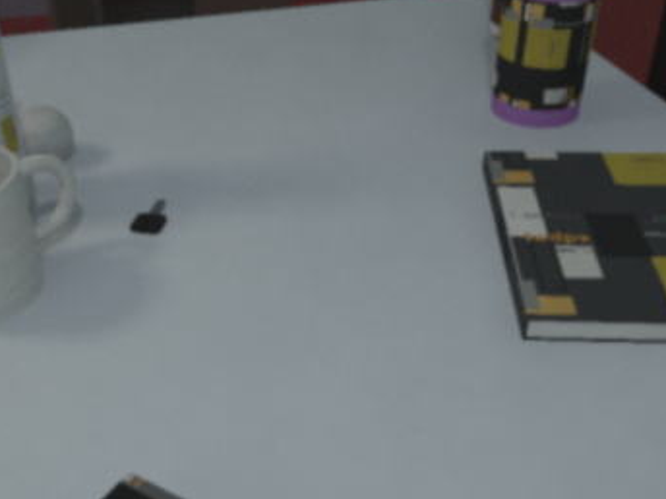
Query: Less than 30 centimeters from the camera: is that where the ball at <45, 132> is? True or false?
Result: false
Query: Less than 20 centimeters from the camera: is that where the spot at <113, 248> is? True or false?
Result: false
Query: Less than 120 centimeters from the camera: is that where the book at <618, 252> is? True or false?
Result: true
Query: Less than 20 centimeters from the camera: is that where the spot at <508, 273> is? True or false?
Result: false
